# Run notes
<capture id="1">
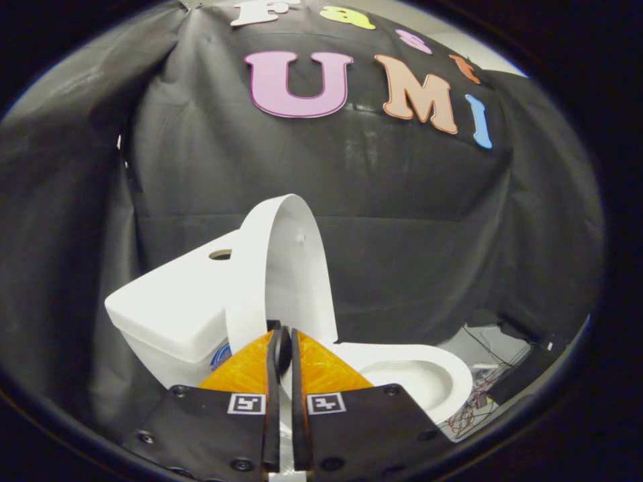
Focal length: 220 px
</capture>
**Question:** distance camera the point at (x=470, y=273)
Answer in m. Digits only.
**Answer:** 0.848

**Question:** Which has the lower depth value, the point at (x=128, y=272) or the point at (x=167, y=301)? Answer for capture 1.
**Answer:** point at (x=167, y=301)

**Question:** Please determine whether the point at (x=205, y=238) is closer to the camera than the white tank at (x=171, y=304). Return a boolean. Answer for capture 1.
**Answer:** False

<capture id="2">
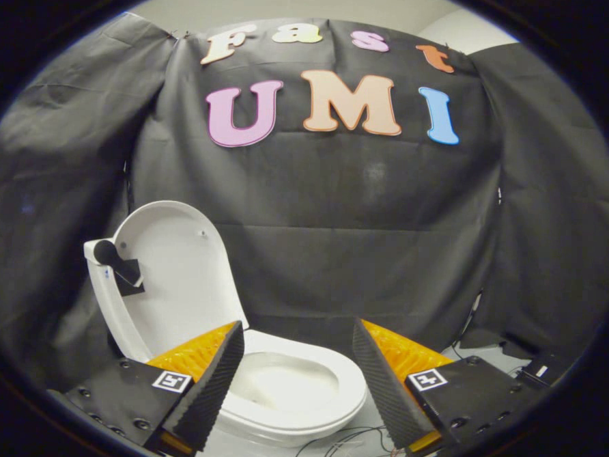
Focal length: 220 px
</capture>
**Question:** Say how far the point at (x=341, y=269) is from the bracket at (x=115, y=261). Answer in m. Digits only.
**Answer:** 0.658

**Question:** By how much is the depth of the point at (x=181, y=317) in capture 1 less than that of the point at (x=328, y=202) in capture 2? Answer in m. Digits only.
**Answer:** 0.596

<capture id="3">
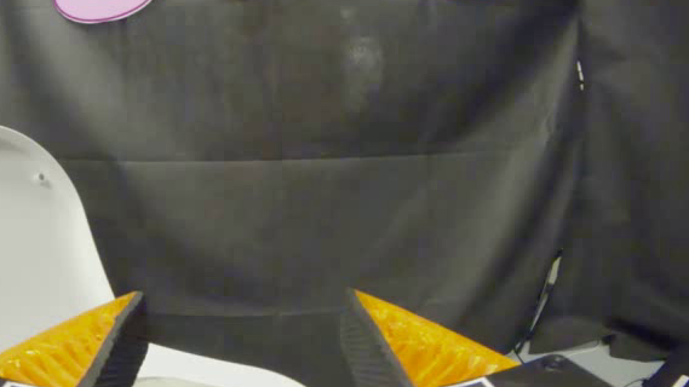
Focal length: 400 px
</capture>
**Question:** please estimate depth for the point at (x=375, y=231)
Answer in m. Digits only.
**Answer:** 0.796

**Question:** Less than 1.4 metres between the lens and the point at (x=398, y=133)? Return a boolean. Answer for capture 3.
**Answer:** True

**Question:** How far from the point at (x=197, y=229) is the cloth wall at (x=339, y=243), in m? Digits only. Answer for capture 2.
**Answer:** 0.450

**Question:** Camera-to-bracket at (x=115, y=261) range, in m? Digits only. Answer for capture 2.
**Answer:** 0.279

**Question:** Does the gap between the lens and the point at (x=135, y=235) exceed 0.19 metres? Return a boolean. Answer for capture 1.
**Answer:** True

